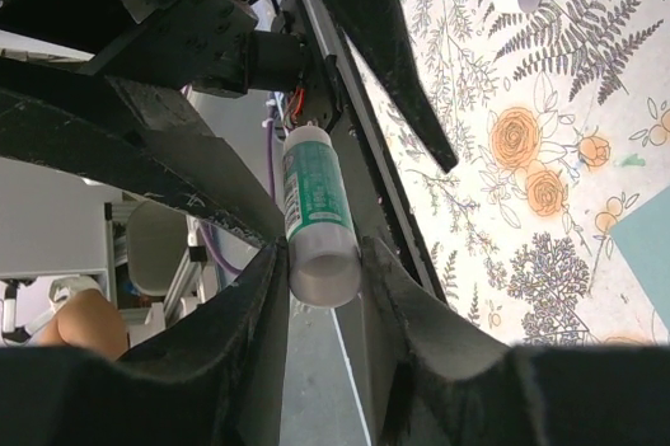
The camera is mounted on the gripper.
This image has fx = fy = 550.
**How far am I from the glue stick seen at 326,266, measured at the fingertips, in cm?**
~1 centimeter

